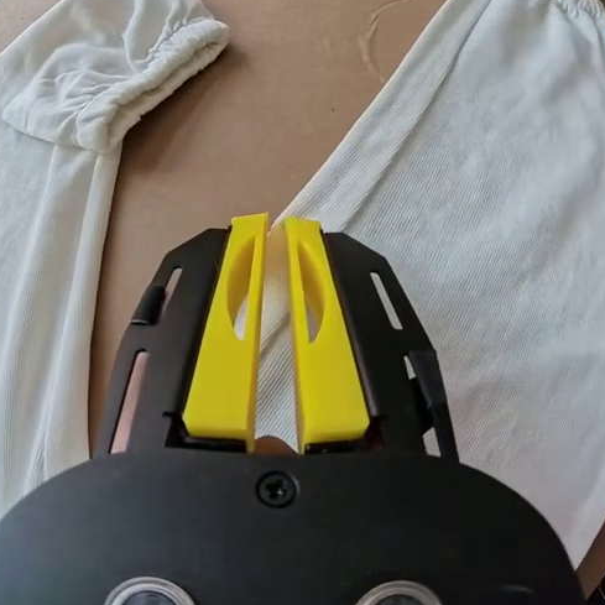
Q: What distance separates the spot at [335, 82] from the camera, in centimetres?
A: 23.3cm
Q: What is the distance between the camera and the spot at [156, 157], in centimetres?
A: 22.6cm
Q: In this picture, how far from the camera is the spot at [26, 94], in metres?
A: 0.219m
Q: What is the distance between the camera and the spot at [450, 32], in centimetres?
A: 22.6cm
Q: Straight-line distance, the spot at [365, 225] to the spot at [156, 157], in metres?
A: 0.159m
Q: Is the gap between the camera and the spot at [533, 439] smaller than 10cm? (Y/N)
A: N
